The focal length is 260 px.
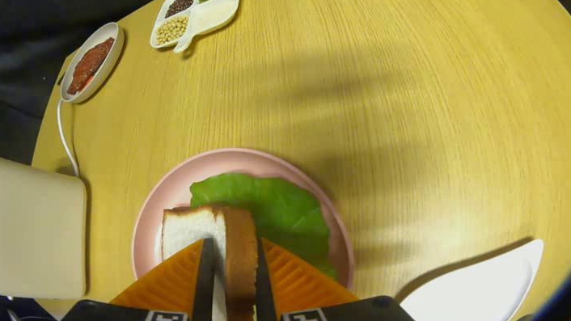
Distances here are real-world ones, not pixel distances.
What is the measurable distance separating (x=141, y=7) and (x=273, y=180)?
535 millimetres

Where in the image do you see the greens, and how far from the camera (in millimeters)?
(278, 210), 188 millimeters

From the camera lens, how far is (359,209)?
195 millimetres

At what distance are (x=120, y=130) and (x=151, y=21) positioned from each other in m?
0.255

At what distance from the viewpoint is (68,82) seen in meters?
0.408

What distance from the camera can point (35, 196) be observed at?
0.208 metres

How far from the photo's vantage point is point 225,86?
0.268m

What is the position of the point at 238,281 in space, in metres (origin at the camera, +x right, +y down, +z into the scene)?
(-0.021, 0.070, 0.119)

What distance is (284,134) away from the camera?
23.1cm

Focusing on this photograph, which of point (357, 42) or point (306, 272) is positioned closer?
point (306, 272)

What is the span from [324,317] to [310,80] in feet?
0.710

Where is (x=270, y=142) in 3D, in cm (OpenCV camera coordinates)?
(-1.3, -1.8, 23.4)

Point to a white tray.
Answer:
(475, 302)

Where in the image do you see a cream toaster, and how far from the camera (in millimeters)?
(31, 233), 192 millimeters

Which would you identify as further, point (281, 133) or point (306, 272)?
point (281, 133)

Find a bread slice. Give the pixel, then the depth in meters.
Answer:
[229,241], 0.131 meters

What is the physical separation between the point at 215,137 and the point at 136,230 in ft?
0.438

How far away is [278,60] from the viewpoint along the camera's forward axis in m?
0.253

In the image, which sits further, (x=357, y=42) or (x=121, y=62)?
(x=121, y=62)

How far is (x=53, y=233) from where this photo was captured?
0.733 ft

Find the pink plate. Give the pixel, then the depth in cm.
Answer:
[152,217], 22.5 cm

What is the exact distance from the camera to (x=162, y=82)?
0.309 metres
